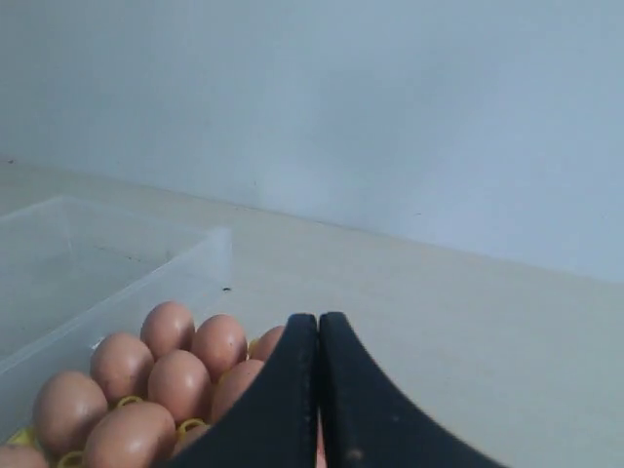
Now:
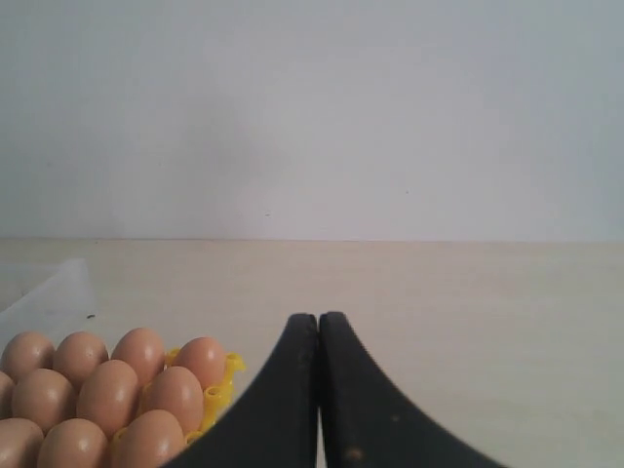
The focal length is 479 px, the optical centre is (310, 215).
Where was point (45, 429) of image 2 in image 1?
[176, 419]
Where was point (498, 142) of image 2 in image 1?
out of view
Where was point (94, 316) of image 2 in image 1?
[230, 289]
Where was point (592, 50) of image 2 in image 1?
out of view
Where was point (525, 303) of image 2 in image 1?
out of view
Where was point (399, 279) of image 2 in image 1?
[578, 324]
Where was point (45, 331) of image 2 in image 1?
[185, 298]
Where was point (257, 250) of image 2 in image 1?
[402, 251]
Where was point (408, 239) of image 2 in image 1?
[589, 274]
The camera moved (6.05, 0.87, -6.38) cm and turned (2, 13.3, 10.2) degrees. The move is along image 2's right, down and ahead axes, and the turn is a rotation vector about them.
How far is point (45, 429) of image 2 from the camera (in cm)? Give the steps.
Same point in image 1: (176, 419)
Lens distortion: small
Corrected for the turn = (176, 419) rotated by (-2, -13.3, -10.2) degrees = (88, 492)
Shift in y = 492 − 429 = 63 px
Pixels from centre = 492 − 215 = 277 px
Depth = (focal length × move down − pixels from centre × move ahead) ÷ shift = (479 × 0.87 − 277 × (-6.38)) ÷ 63 = (416.73 − (-1767.26)) ÷ 63 = 2183.99 ÷ 63 = 34.7 cm
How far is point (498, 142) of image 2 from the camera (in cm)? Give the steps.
Same point in image 1: out of view, so can't triangulate
Depth by eye ≈ 64.9 cm
